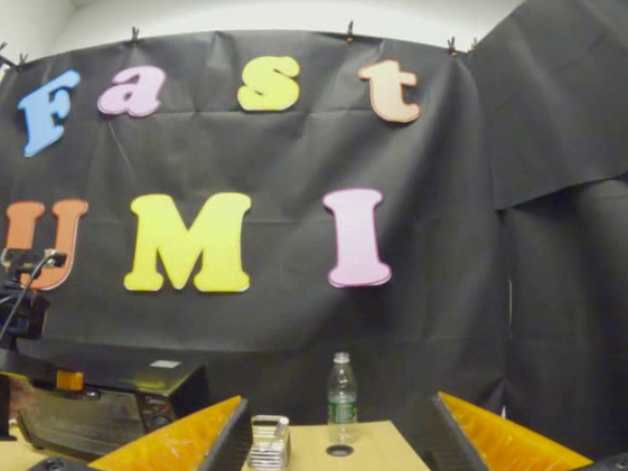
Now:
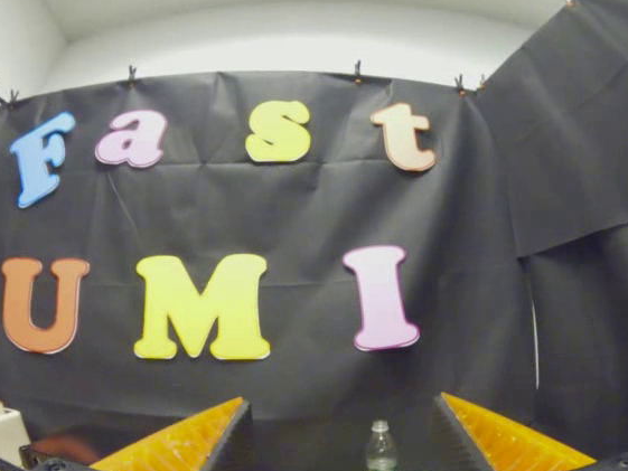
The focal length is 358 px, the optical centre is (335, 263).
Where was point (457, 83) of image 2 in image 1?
[449, 45]
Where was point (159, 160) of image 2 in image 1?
[156, 109]
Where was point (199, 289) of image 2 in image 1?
[187, 225]
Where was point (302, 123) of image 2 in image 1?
[292, 76]
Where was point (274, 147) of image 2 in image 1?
[264, 97]
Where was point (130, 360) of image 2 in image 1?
[119, 292]
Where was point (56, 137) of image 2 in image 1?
[62, 92]
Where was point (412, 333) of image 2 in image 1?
[384, 273]
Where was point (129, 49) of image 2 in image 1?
[133, 13]
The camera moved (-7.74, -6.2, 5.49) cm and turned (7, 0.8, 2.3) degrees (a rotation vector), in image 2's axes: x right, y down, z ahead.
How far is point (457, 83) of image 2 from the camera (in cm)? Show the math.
Same point in image 1: (449, 45)
Lens distortion: too large to triangulate
Estimated depth ≈ 124.0 cm
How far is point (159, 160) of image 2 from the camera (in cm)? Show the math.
Same point in image 1: (156, 109)
Lens distortion: too large to triangulate
Estimated depth ≈ 93.4 cm
